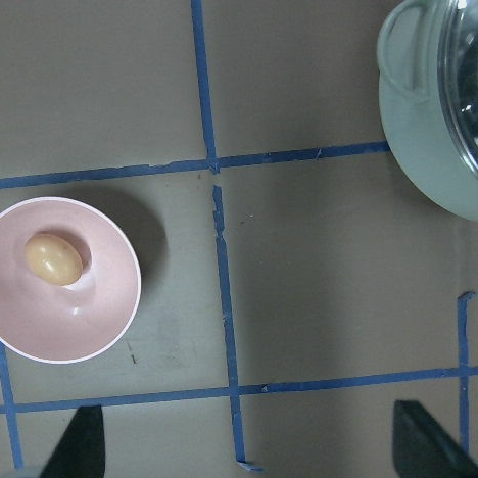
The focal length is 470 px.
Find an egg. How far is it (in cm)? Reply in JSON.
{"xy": [54, 260], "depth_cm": 44.0}
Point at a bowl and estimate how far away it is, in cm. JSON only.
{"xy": [49, 322], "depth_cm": 44.6}
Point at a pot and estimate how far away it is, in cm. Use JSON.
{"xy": [453, 56], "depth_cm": 32.5}
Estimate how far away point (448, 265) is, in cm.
46.9
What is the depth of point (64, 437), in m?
0.125
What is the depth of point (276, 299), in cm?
47.7
